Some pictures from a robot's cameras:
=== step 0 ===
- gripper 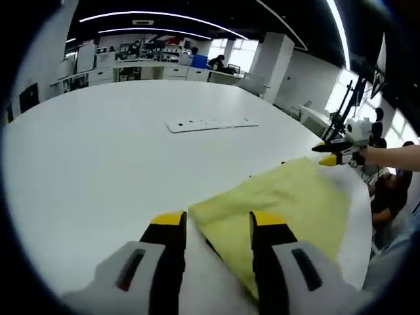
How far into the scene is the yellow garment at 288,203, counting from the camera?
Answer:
0.20 meters
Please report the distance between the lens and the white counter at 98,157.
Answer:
0.17 meters
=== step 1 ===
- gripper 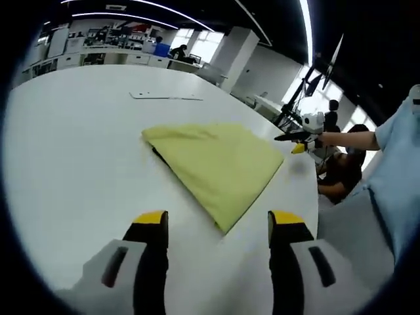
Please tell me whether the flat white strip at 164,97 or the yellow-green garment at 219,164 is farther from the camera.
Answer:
the flat white strip
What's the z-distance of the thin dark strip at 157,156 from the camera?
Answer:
0.21 meters
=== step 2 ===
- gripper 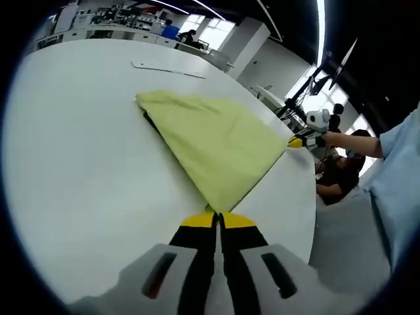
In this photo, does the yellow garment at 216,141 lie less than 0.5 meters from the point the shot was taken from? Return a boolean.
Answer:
true
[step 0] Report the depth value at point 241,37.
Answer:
4.11 meters
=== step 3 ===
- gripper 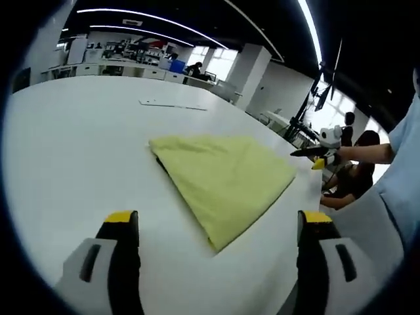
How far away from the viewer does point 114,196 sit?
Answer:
0.13 meters
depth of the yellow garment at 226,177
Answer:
0.25 meters
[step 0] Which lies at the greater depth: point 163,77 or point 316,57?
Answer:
point 316,57
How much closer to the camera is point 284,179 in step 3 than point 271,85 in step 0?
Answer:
3.19 meters
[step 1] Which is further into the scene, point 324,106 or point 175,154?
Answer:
point 324,106
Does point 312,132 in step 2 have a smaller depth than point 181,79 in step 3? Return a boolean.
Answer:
true
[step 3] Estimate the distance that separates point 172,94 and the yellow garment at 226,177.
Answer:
0.56 meters
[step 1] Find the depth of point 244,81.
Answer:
4.44 meters
